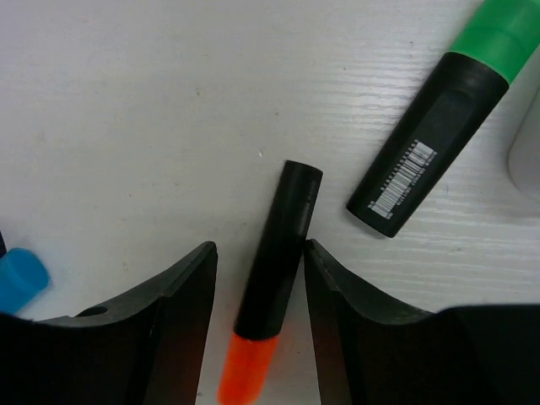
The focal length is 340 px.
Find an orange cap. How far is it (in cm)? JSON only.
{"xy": [248, 360], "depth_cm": 14.2}
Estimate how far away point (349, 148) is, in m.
0.145
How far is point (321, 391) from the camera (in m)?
0.107
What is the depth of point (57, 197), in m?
0.171
